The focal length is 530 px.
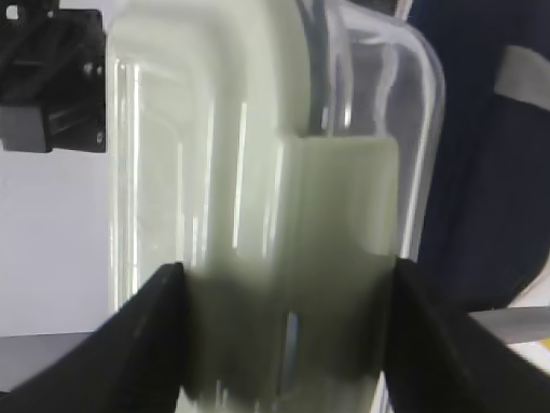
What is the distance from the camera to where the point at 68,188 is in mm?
874

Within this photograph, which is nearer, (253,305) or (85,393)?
(85,393)

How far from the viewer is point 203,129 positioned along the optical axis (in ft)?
0.317

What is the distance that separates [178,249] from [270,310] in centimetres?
3.2

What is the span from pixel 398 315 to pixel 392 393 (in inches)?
0.75

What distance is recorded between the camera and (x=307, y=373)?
0.317ft

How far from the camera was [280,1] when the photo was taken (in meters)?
0.088

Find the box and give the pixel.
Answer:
(255, 154)

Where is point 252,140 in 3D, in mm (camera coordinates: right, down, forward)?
(-4, -11, 89)

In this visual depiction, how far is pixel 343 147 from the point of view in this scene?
84 millimetres

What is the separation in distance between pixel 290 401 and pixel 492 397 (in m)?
0.040

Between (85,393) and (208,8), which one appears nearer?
(85,393)

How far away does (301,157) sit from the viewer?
83 mm

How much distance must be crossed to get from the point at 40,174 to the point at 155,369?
84.5 cm

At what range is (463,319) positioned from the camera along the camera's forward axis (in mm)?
91

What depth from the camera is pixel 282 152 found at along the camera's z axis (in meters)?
0.084

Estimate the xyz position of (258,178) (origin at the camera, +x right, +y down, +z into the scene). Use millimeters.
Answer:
(-3, -5, 89)
